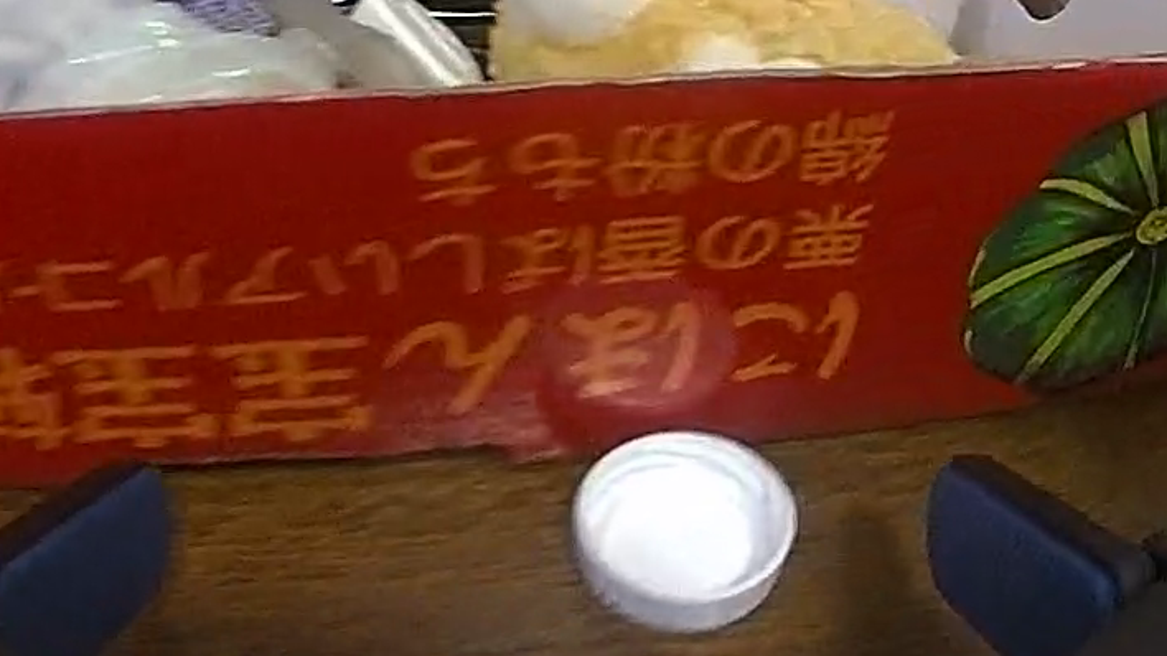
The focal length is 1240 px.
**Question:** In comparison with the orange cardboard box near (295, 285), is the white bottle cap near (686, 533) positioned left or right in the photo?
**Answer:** right

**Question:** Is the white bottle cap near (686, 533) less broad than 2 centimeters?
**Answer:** no

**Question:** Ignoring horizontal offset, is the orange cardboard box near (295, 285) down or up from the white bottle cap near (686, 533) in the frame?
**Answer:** up

